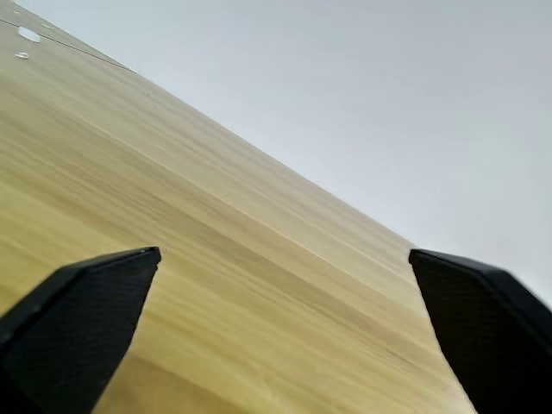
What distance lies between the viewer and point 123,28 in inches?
19.96

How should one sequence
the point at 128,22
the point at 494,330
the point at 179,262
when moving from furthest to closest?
the point at 128,22 > the point at 179,262 > the point at 494,330

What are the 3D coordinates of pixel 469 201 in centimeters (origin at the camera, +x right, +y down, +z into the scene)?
(48.0, -5.9, 66.2)

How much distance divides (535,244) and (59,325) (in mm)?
987

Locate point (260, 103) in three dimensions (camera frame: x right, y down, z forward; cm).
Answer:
(-4.2, -26.9, 57.9)

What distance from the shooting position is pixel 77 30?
0.52m

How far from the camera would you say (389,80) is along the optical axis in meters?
0.55

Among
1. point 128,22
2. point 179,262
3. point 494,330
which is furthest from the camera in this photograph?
point 128,22

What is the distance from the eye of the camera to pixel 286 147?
2.029ft

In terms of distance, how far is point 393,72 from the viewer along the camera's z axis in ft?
1.79

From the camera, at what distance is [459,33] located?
51.3 centimetres

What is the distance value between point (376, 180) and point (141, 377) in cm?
62.9

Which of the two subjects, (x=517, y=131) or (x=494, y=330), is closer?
(x=494, y=330)

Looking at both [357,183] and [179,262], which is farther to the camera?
[357,183]

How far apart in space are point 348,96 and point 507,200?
0.49 meters

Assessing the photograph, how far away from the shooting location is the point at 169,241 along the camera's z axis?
0.21 meters

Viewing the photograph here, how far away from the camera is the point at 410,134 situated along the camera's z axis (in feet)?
1.96

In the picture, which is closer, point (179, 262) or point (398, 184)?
point (179, 262)

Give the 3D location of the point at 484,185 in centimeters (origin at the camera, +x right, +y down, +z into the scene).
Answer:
(50.1, -9.7, 64.1)

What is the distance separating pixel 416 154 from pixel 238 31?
1.539 feet

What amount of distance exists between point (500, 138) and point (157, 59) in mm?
773

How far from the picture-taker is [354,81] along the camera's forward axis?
0.55 m

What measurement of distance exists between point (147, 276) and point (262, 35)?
1.904 ft
